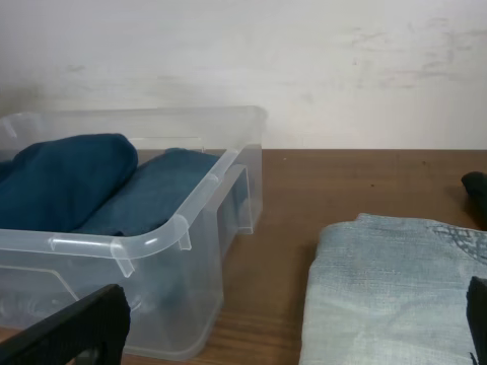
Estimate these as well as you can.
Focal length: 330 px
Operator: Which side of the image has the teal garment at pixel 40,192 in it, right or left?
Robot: Left
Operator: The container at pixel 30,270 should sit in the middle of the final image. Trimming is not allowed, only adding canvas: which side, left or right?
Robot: Left
